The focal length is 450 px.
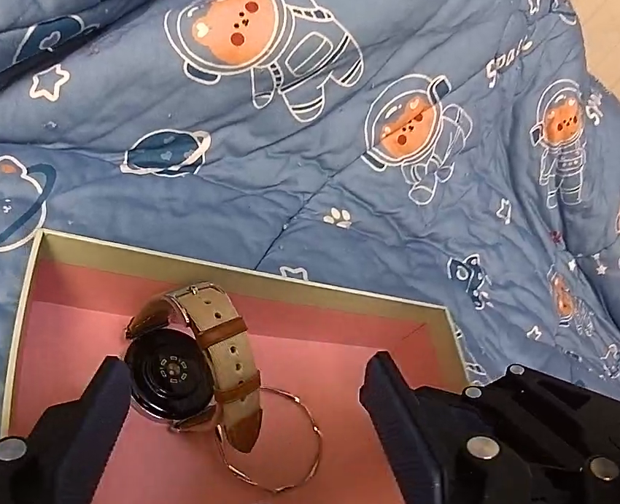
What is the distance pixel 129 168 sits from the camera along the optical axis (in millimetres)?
225

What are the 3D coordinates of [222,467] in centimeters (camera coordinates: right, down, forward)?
(-3.3, 8.8, 16.5)

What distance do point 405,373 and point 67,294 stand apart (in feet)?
0.59

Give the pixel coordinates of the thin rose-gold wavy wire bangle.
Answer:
(309, 453)

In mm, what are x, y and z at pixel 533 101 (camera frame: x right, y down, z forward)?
(208, -133, 356)

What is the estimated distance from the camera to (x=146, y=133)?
0.734 ft

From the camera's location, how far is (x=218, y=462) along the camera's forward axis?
0.17m

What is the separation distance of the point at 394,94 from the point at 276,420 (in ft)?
0.70

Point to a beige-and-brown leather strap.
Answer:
(227, 356)

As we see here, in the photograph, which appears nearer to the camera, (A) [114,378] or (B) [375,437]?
(A) [114,378]

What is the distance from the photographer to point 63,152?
0.20 metres

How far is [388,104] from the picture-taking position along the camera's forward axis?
0.28 meters

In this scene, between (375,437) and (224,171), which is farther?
(224,171)

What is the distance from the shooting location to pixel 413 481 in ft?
0.27

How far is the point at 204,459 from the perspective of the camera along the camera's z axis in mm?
163

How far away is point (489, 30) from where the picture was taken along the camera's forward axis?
28.2 cm

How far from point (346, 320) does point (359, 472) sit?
7.7 centimetres

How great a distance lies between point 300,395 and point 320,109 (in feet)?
0.54

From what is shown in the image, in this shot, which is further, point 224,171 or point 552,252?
point 552,252
